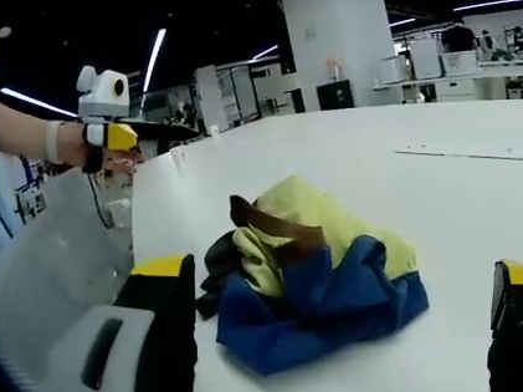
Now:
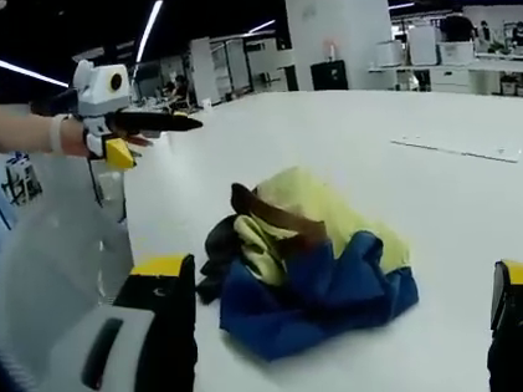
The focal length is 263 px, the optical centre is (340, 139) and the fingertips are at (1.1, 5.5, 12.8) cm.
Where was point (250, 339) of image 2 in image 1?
[247, 352]
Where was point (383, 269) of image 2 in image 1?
[387, 275]
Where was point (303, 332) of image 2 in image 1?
[301, 343]
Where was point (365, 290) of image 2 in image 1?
[366, 295]
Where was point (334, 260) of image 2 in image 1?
[333, 267]
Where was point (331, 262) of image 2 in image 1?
[328, 269]
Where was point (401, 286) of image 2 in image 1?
[409, 293]
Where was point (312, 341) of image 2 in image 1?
[312, 355]
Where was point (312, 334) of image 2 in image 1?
[310, 344]
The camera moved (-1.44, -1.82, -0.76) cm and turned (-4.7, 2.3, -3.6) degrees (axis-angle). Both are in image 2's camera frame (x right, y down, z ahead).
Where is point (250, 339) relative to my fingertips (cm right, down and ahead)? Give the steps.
Same point in image 1: (247, 352)
Lens distortion: too large to triangulate
Depth by eye ≈ 15.8 cm
Right of the camera ≈ -7.3 cm
Down from the camera ≈ 16.2 cm
From the fingertips = (right, down, depth) - fingertips = (-7.3, 16.2, 15.8) - (1.1, 5.5, 12.8) = (-8.4, 10.7, 3.0) cm
Between the fingers? no
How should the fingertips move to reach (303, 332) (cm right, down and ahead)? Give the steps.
Same point in image 1: (301, 343)
Lens distortion: too large to triangulate
Depth by eye ≈ 16.3 cm
Right of the camera ≈ -2.9 cm
Down from the camera ≈ 15.1 cm
From the fingertips = (right, down, depth) - fingertips = (-2.9, 15.1, 16.3) - (1.1, 5.5, 12.8) = (-4.0, 9.6, 3.5) cm
Between the fingers? no
